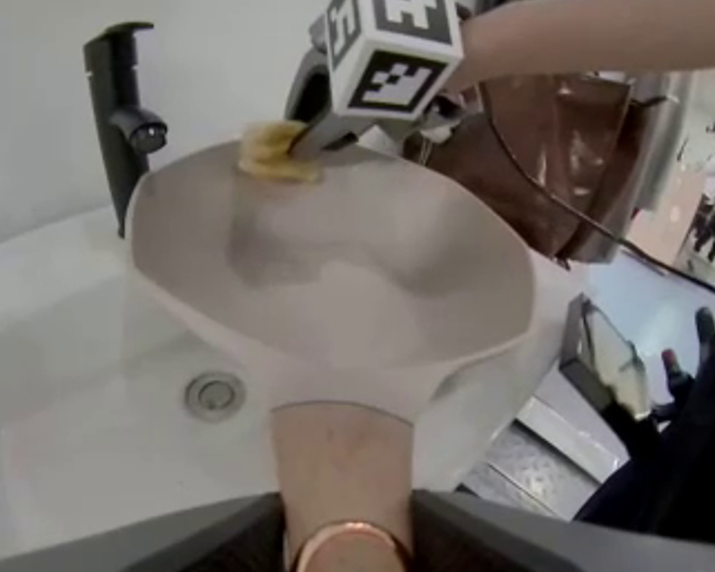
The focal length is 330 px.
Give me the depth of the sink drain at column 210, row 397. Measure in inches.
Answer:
Approximately 11.8 inches
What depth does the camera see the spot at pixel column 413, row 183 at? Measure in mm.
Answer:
Approximately 330 millimeters
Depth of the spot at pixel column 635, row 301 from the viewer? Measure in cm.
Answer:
Approximately 153.2 centimeters
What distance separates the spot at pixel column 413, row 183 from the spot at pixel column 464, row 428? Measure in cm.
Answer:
Approximately 23.6 centimeters
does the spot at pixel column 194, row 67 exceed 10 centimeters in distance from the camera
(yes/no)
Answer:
Yes
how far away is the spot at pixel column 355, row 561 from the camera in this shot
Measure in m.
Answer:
Approximately 0.068 meters
